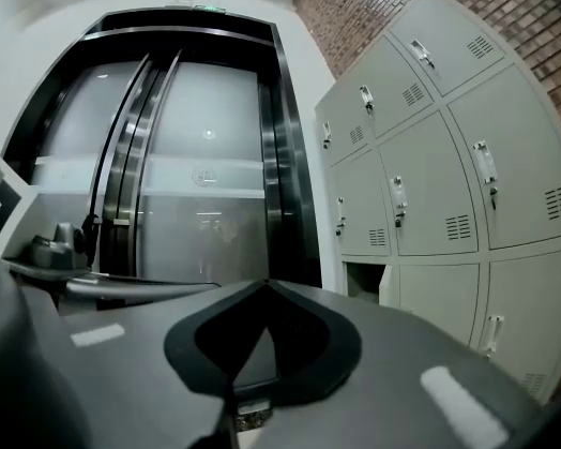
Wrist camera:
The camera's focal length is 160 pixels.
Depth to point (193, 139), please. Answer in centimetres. ~79.1cm
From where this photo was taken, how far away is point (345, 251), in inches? ~29.2in
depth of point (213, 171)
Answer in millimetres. ~826mm
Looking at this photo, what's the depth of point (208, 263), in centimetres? ~77.0cm
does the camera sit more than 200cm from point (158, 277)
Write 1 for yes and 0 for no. 0
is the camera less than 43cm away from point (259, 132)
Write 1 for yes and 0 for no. 0
